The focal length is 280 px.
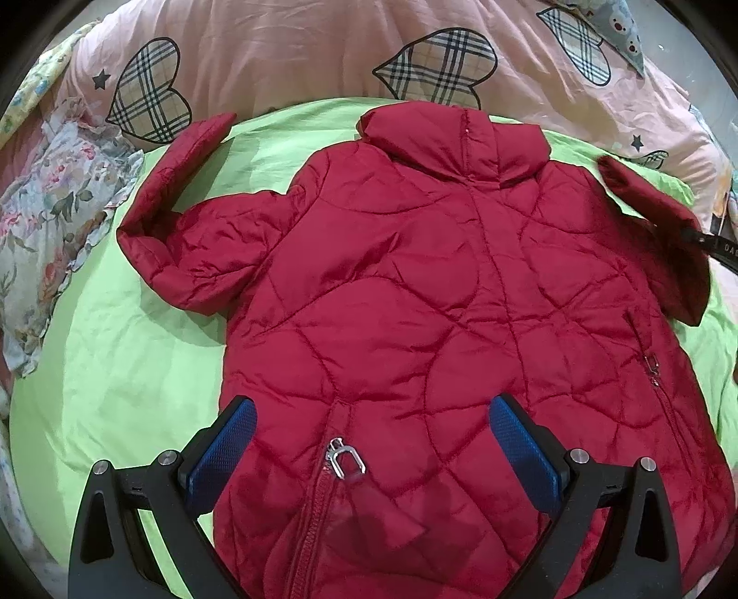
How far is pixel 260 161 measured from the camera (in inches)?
12.39

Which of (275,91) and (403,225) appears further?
(275,91)

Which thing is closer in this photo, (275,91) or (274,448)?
(274,448)

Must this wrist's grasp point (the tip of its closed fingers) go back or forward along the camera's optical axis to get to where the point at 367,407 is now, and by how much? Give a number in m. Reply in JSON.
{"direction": "forward", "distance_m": 0.046}

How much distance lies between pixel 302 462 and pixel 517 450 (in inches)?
5.07

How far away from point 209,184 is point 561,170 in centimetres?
47.0

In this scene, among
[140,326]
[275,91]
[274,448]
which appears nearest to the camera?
[274,448]

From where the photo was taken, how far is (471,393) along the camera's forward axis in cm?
18.1

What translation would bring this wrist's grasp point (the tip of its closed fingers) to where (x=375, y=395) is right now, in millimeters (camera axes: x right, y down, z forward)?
(2, 19, 49)

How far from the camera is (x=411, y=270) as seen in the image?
0.21m

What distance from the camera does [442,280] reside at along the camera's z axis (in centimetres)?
21.8

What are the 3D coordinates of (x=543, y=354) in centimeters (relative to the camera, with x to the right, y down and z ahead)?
(13.8, 3.4, 19.8)

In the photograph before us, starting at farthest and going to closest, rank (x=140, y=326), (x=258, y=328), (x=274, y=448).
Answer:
1. (x=140, y=326)
2. (x=258, y=328)
3. (x=274, y=448)

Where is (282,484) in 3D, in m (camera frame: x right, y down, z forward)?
(-0.055, 0.107, 0.147)

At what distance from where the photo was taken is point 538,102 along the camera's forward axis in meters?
0.33

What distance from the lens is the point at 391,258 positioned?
21.6 cm

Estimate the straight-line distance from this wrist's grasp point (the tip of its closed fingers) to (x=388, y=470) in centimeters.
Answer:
6.7

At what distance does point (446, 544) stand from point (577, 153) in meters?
0.61

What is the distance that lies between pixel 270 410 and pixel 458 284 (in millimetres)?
168

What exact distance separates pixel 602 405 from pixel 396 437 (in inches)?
6.81

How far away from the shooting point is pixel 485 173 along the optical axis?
0.957ft

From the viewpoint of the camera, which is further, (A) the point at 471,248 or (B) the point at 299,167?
(B) the point at 299,167

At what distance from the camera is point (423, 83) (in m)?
0.32

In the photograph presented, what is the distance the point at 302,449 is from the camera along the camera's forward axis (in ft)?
0.53

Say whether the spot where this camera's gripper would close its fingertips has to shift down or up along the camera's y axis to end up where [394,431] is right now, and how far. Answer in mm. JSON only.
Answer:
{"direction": "down", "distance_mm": 40}

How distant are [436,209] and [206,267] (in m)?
0.21

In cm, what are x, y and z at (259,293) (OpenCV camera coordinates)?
(-8.2, -1.4, 19.9)
